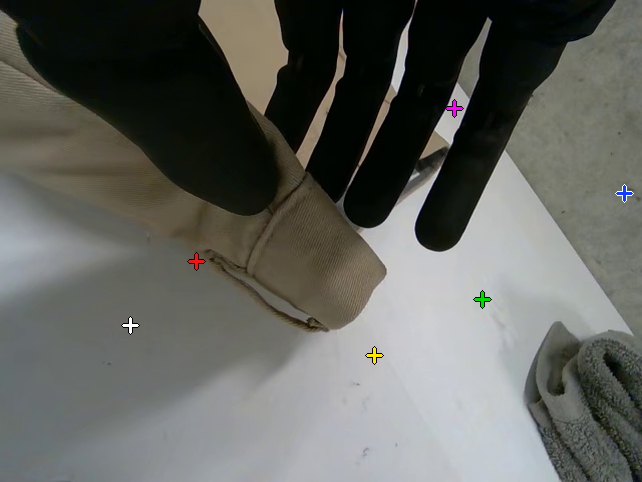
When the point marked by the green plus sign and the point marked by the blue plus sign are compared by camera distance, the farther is the point marked by the blue plus sign.
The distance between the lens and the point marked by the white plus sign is 165 mm.
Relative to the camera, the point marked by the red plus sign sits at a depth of 199 mm.
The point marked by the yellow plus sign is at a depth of 243 mm.
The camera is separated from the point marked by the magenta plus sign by 594 mm.
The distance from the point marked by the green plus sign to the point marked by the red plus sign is 266 mm.
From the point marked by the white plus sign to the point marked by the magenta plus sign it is 564 mm.
